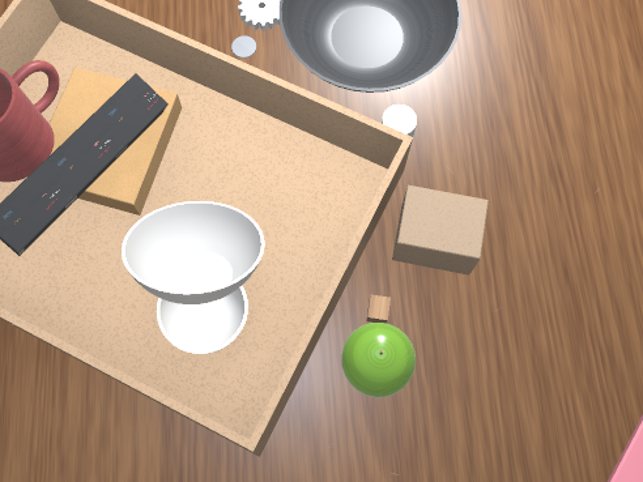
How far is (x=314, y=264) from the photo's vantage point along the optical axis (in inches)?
28.67

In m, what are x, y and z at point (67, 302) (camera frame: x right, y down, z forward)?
(-0.234, 0.056, 0.715)

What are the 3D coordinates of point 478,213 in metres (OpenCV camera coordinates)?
(0.139, -0.024, 0.692)

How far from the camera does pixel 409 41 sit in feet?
2.633

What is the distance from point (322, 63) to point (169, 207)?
0.221 meters

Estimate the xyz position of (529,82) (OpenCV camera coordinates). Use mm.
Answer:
(213, -161, 794)

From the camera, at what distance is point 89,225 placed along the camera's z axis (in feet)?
2.423

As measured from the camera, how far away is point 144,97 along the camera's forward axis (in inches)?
27.45

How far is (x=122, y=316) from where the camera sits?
2.333 feet

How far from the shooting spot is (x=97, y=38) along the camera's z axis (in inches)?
31.62

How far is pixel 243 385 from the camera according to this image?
69.3 cm

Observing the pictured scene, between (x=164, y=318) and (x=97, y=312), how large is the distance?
6.8cm

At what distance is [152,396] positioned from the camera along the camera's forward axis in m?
0.618

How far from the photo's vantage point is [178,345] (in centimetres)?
67.6
